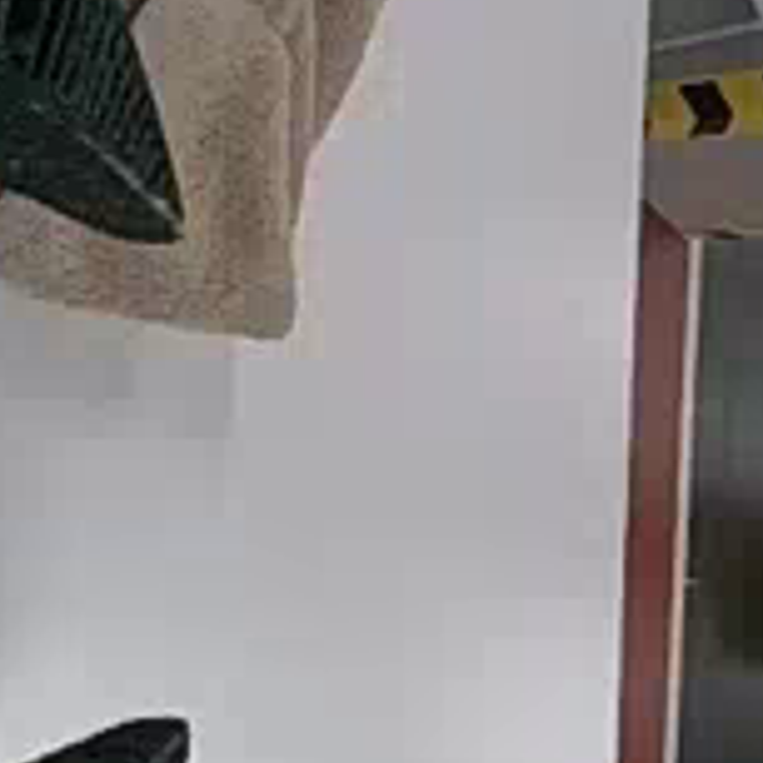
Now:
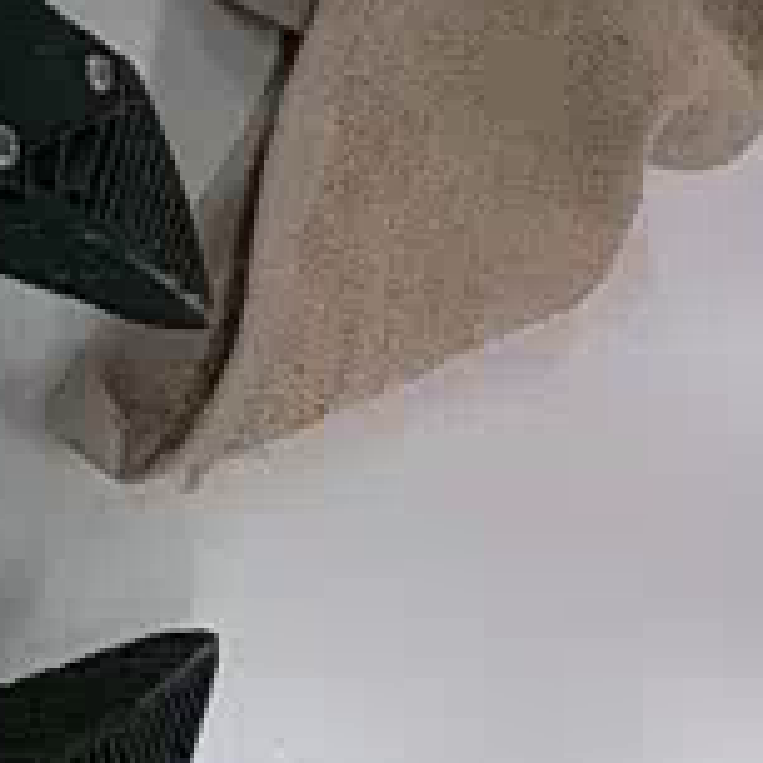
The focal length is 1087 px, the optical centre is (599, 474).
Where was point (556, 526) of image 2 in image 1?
[369, 628]
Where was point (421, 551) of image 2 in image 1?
[256, 675]
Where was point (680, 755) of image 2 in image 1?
out of view
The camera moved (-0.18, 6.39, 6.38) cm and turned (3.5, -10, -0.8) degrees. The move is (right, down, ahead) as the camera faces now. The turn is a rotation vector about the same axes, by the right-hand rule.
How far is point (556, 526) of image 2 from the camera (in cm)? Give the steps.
Match in image 1: (369, 628)
Lens distortion: small
Without the rotation = (369, 628) rotated by (-3.5, 10, 0.8) degrees = (558, 691)
Parallax in y = 691 - 526 = 165 px
Pixels from centre = 691 - 474 = 217 px
Depth = (focal length * move down - pixels from centre * move ahead) / parallax = (1087 * 6.39 - 217 * 6.38) / 165 = (6945.93 - 1384.46) / 165 = 5561.47 / 165 = 33.7 cm
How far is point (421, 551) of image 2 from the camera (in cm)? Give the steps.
Match in image 1: (256, 675)
Lens distortion: small
Without the rotation = (256, 675) rotated by (-3.5, 10, 0.8) degrees = (450, 732)
Parallax in y = 732 - 551 = 181 px
Pixels from centre = 732 - 474 = 258 px
Depth = (focal length * move down - pixels from centre * move ahead) / parallax = (1087 * 6.39 - 258 * 6.38) / 181 = (6945.93 - 1646.04) / 181 = 5299.89 / 181 = 29.3 cm
